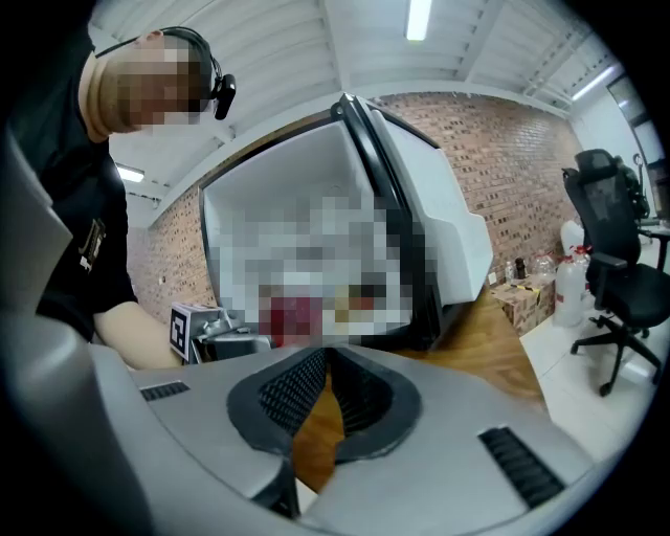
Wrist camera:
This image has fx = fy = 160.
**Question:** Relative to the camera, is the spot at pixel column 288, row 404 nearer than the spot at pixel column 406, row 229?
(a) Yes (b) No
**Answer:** (a)

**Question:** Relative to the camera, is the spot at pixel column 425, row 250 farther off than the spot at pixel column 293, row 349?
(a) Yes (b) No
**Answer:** (a)

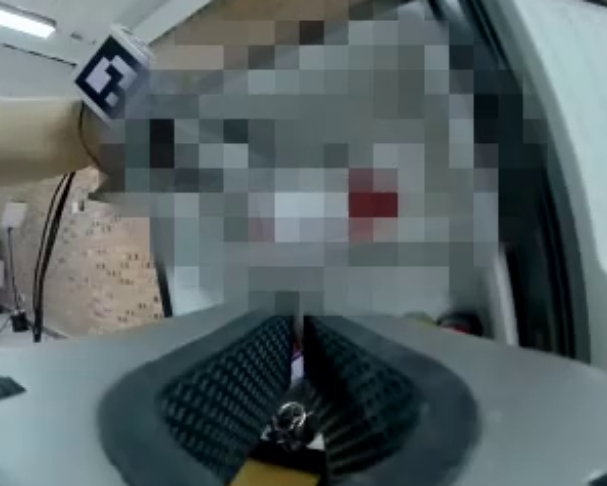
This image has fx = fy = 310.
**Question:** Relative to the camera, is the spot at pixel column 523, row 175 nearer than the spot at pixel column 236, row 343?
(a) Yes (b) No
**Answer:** (b)

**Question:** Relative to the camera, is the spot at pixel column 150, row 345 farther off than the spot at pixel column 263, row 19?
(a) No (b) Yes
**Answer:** (a)

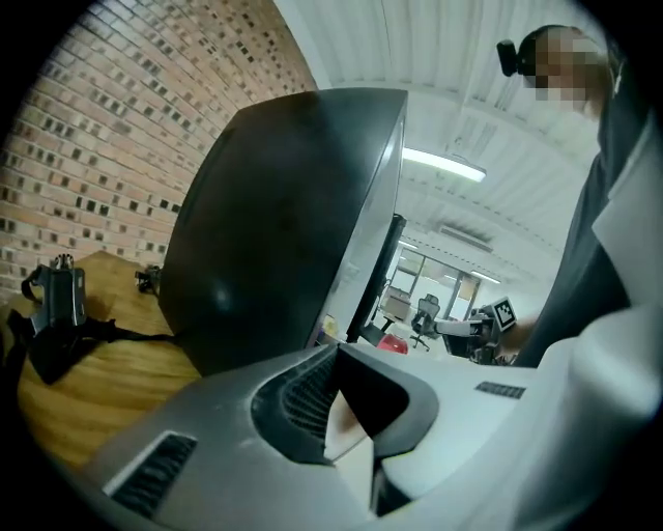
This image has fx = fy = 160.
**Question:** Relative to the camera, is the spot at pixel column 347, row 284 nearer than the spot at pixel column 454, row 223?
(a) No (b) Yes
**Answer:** (b)

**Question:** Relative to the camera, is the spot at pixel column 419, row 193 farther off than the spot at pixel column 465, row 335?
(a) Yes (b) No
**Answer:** (a)

